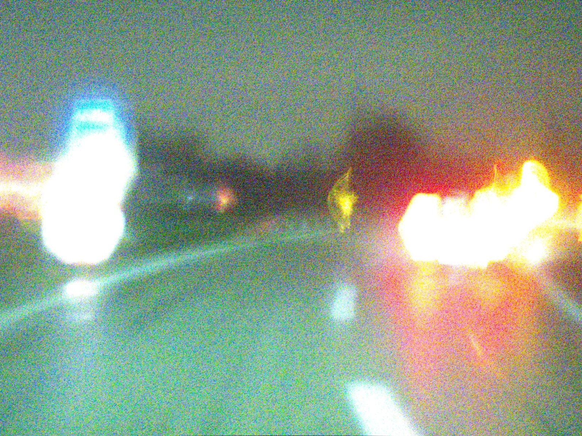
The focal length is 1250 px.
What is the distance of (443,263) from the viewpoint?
24.5m

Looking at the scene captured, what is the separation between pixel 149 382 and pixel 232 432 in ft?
7.07

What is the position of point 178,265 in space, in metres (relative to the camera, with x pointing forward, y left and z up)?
(25.49, 2.30, -0.96)

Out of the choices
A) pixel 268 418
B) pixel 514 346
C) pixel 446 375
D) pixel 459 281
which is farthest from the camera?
pixel 459 281

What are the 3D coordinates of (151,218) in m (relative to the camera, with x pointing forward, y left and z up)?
(25.58, 2.87, -0.01)

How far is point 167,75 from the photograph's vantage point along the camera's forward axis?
92.1ft

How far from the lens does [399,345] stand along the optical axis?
45.5 ft

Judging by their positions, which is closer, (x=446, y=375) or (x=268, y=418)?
(x=268, y=418)

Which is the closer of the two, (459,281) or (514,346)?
(514,346)

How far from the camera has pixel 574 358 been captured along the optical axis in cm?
1295

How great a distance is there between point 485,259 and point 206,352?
42.4 ft

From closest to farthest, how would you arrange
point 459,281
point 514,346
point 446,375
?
point 446,375, point 514,346, point 459,281

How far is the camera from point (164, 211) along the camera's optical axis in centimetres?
2546

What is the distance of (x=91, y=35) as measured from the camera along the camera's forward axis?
2786 cm

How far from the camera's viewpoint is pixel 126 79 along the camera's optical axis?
28.0 metres

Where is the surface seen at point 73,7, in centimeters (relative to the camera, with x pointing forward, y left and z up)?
(2504, 438, 421)

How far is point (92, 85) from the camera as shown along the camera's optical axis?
28050 millimetres

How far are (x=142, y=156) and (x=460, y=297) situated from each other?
34.8 ft

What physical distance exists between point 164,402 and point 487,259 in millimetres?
15786

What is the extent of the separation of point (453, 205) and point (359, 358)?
12.5m

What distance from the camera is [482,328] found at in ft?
53.0

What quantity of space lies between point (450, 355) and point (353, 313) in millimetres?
4514

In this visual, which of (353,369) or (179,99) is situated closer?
(353,369)
